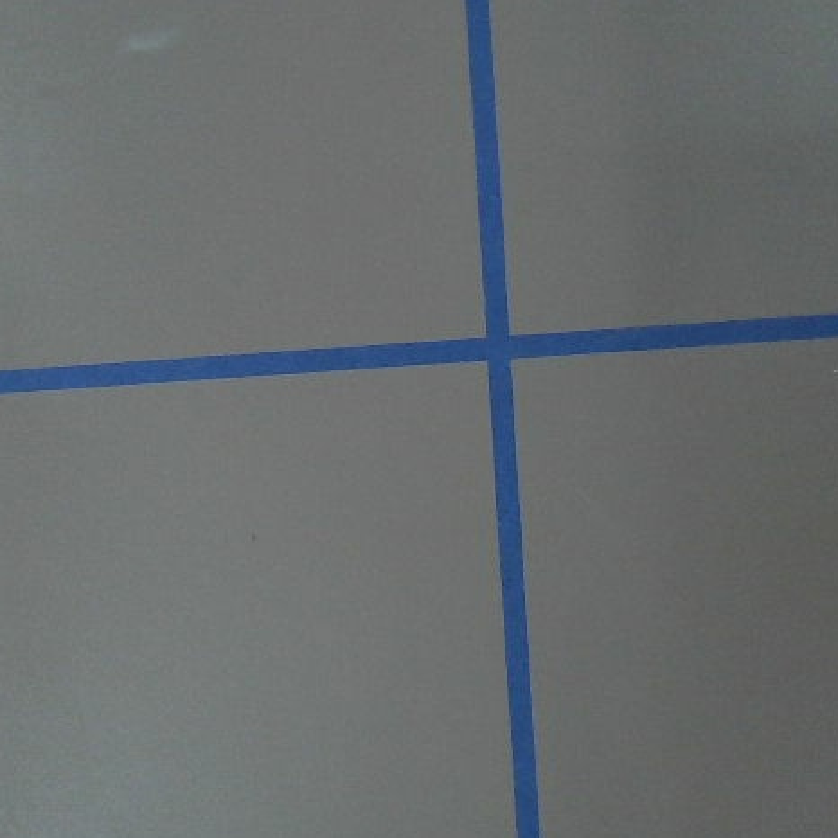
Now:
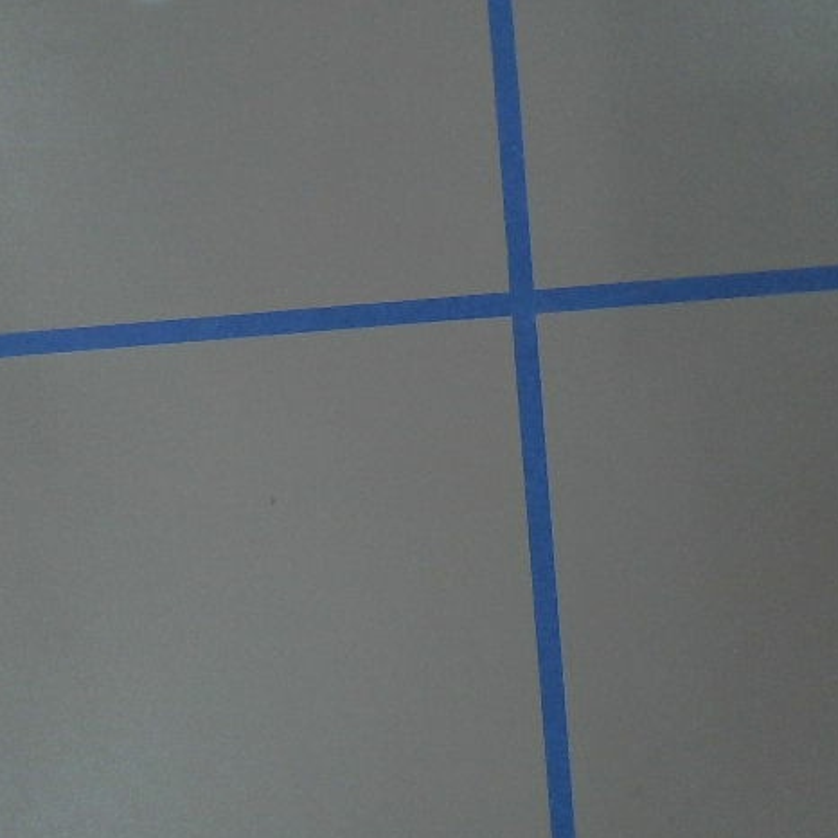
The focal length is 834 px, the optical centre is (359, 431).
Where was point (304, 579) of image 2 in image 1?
[285, 612]
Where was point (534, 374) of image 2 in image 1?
[509, 417]
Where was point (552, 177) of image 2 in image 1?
[528, 227]
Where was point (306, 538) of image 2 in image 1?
[287, 572]
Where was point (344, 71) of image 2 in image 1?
[328, 121]
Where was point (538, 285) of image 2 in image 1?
[513, 331]
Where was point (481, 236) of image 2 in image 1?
[458, 283]
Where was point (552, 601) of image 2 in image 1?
[524, 635]
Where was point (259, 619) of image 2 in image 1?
[241, 650]
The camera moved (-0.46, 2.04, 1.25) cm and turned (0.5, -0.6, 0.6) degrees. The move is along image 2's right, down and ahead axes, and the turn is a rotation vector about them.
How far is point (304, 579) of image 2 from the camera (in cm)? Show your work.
Same point in image 1: (285, 612)
Lens distortion: small
Without the rotation = (285, 612) rotated by (-0.5, 0.6, -0.6) degrees = (296, 620)
Parallax in y = 620 - 579 = 41 px
Pixels from centre = 620 - 431 = 189 px
Depth = (focal length * move down - pixels from centre * move ahead) / parallax = (834 * 2.04 - 189 * 1.25) / 41 = (1701.36 - 236.25) / 41 = 1465.11 / 41 = 35.7 cm
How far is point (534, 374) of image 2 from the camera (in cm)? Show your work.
Same point in image 1: (509, 417)
Lens distortion: small
Without the rotation = (509, 417) rotated by (-0.5, 0.6, -0.6) degrees = (518, 423)
Parallax in y = 423 - 374 = 49 px
Pixels from centre = 423 - 431 = -8 px
Depth = (focal length * move down - pixels from centre * move ahead) / parallax = (834 * 2.04 - (-8) * 1.25) / 49 = (1701.36 - (-10)) / 49 = 1711.36 / 49 = 34.9 cm
